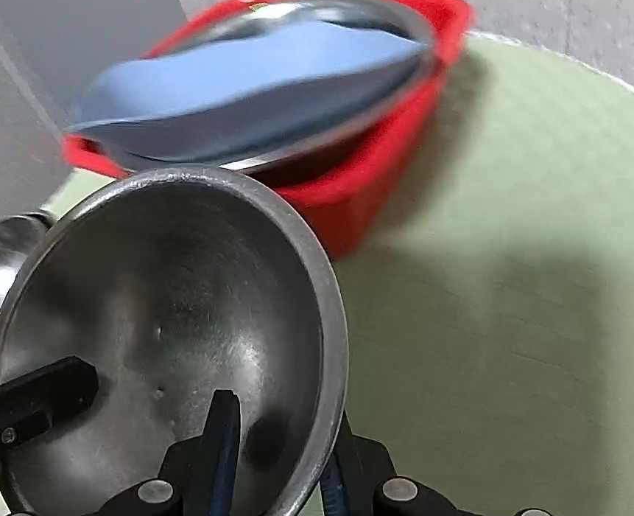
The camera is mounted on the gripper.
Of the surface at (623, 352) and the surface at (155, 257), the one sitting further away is the surface at (623, 352).
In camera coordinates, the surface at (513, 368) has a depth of 7.5 in.
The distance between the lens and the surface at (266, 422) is 4.9 in.
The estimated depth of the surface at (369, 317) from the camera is 8.7 in.
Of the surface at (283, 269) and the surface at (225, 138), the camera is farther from the surface at (225, 138).
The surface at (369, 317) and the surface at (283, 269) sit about 4.3 in from each other.
